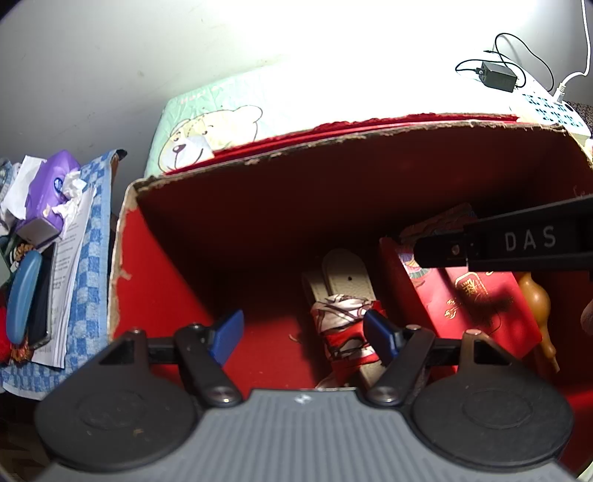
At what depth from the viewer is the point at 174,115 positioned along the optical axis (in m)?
0.385

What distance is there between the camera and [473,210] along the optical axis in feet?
0.626

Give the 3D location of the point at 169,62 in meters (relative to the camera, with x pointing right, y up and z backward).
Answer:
(-0.236, 0.322, -0.357)

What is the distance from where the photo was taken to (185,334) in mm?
91

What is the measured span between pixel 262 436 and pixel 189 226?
13.9 cm

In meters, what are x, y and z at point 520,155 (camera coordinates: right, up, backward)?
(0.156, 0.066, -0.146)

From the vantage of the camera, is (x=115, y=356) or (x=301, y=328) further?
(x=301, y=328)

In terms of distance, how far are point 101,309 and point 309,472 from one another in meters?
0.355

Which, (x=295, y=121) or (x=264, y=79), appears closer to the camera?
(x=295, y=121)

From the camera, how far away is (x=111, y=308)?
94mm

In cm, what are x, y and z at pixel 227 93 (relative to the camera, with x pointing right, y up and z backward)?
(-12.6, 25.0, -38.9)

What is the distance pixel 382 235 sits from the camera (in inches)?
8.07

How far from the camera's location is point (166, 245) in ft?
0.505

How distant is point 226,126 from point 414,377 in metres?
0.372

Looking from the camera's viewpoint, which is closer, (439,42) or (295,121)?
(295,121)

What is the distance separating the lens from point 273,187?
145 millimetres

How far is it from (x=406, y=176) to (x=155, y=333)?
0.166 meters

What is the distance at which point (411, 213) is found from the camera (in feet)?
0.628

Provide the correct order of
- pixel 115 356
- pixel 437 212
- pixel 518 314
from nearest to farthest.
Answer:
1. pixel 115 356
2. pixel 518 314
3. pixel 437 212

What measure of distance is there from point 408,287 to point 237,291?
13.9cm

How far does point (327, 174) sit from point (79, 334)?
33.5cm

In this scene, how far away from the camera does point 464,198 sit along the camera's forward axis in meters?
0.186

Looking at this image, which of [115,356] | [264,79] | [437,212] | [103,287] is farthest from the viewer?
[264,79]
